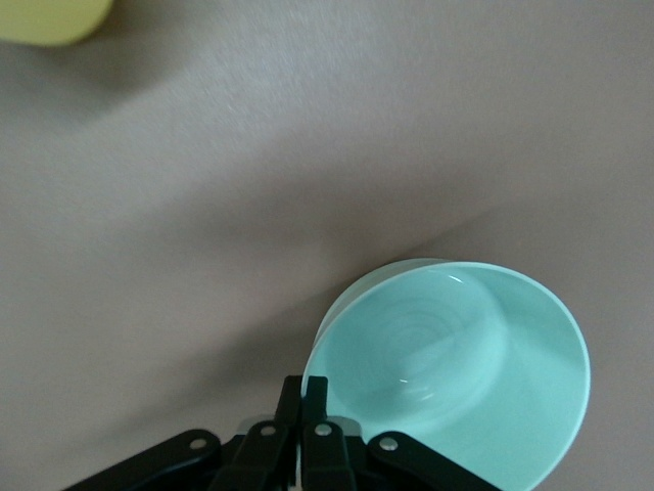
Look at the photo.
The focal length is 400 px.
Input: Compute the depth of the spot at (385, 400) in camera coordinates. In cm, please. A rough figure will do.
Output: 20
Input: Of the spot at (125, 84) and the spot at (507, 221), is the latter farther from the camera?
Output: yes
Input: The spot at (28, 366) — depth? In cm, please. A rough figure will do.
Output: 18
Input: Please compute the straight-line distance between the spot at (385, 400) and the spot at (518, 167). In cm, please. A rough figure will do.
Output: 12
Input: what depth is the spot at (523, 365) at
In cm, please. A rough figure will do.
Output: 18
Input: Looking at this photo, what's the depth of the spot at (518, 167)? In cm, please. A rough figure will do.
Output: 17
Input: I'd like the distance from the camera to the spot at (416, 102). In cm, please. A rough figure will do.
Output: 16
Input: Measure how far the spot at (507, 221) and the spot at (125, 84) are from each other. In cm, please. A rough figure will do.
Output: 16
